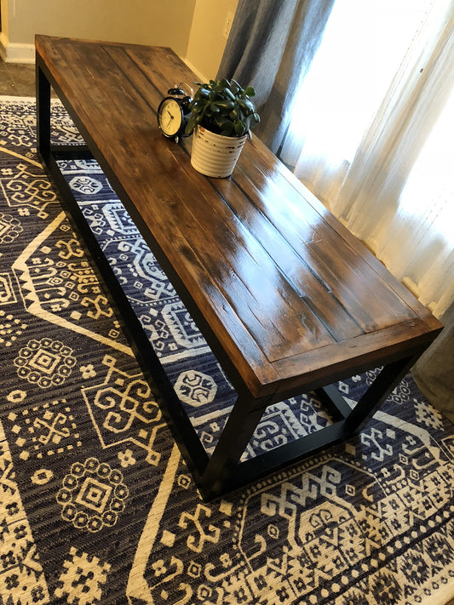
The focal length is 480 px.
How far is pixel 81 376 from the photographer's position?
143 centimetres

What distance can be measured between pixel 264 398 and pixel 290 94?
183 centimetres

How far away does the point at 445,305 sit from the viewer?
6.07ft

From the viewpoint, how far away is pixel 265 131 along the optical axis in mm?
2502

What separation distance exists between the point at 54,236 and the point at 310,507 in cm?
132

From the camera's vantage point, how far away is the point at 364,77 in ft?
6.84

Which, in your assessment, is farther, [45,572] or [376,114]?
[376,114]

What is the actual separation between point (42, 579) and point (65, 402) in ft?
1.48

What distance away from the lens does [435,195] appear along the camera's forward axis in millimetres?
1860

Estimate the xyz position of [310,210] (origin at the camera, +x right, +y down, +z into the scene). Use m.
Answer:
(0.25, -0.27, 1.43)

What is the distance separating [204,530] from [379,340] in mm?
635

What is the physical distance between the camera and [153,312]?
169cm

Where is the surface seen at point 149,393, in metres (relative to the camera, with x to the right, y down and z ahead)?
(-0.23, 0.27, 1.44)

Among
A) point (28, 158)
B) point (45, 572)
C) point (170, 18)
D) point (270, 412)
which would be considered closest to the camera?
point (45, 572)

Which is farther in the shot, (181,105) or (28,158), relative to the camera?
(28,158)

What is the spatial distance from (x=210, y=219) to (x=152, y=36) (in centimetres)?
242

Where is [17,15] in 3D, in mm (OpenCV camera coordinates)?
(-1165, -1596, 2670)

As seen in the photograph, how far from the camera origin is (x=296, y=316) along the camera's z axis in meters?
1.10

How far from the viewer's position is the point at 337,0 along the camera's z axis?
2082 mm

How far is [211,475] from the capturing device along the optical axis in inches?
47.4

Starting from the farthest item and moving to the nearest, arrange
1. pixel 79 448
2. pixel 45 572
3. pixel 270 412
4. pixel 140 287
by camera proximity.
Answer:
pixel 140 287 → pixel 270 412 → pixel 79 448 → pixel 45 572

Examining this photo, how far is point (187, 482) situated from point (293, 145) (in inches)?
73.1
